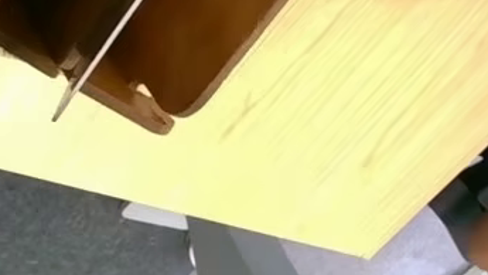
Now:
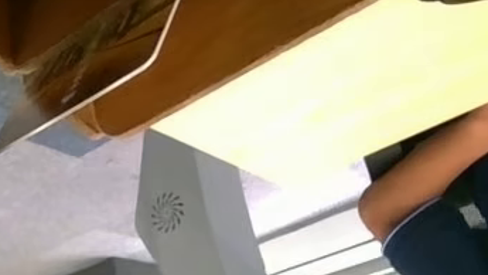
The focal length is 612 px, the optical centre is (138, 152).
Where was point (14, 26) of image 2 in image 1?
[44, 30]
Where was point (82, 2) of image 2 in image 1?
out of view
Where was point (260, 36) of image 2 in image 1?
out of view
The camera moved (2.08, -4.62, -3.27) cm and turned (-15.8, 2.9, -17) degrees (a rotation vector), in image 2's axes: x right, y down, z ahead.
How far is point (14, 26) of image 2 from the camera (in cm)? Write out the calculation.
In image 1: (44, 30)
Lens distortion: small
With the camera's turn undone = (44, 30) rotated by (15.8, -2.9, 17) degrees = (72, -191)
Disparity in y = -191 − 26 = -217 px
Pixels from centre = -191 − 152 = -343 px
Depth = (focal length × move down − pixels from centre × move ahead) ÷ disparity = (612 × (-4.62) − (-343) × (-3.27)) ÷ (-217) = (-2827.44 − 1121.61) ÷ (-217) = -3949.05 ÷ (-217) = 18.2 cm
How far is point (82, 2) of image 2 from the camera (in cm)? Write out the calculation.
In image 1: out of view, so can't triangulate
Estimated depth ≈ 16.8 cm
